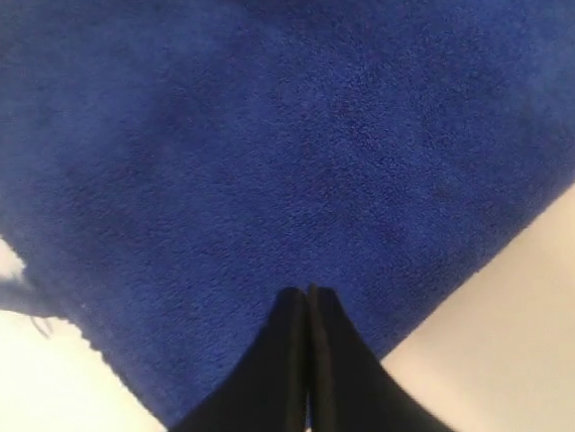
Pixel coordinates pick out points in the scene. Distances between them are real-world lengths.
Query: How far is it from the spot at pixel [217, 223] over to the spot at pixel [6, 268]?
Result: About 6.8 cm.
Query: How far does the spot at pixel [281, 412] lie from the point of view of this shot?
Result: About 7.0 cm.
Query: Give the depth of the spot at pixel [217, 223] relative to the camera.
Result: About 16.3 cm.
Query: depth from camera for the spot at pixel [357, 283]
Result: About 17.0 cm.
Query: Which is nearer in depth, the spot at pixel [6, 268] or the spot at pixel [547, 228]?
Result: The spot at pixel [6, 268].
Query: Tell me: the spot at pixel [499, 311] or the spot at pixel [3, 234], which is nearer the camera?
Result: The spot at pixel [3, 234].
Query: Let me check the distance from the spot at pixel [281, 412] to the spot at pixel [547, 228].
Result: About 16.2 cm.
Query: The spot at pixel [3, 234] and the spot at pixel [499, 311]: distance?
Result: About 17.4 cm.
